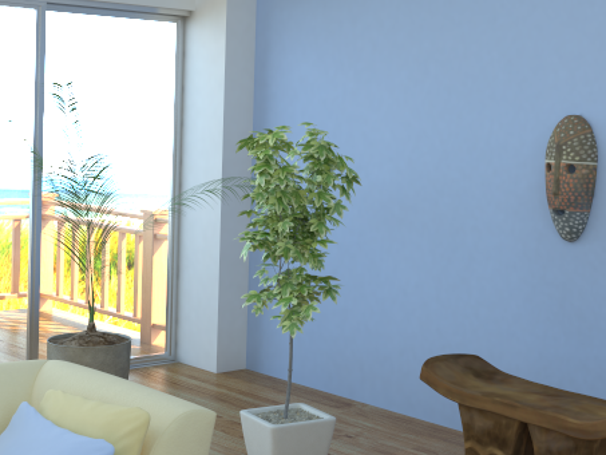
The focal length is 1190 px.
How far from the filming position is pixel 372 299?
5.94 m

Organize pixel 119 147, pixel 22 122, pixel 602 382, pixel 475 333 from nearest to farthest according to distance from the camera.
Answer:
pixel 602 382, pixel 475 333, pixel 22 122, pixel 119 147

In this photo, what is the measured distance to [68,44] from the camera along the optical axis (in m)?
6.38

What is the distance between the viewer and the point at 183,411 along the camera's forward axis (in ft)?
10.6

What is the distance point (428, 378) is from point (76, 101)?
2.82 metres

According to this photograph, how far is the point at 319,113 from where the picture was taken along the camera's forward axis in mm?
6209

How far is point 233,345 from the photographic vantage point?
672 centimetres

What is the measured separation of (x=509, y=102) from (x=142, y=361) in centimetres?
276

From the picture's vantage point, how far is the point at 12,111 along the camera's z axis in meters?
6.16

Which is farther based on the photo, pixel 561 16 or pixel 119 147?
pixel 119 147

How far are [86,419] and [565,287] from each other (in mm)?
2428

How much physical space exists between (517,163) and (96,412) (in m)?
2.54

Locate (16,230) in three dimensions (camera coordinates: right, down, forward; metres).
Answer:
(-1.45, 0.01, 6.25)

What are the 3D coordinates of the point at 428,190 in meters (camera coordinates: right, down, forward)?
(0.60, -0.17, 5.61)

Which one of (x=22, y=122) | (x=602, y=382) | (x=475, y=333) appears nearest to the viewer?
(x=602, y=382)

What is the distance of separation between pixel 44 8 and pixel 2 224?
1120mm

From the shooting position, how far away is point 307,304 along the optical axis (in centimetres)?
480

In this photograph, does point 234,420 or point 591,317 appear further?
point 234,420

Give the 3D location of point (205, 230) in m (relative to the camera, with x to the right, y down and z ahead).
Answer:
(-0.54, 0.02, 6.70)

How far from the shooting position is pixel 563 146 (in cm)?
484

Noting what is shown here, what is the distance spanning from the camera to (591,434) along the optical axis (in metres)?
3.97

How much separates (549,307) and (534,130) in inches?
30.2

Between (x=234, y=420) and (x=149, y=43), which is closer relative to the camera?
(x=234, y=420)
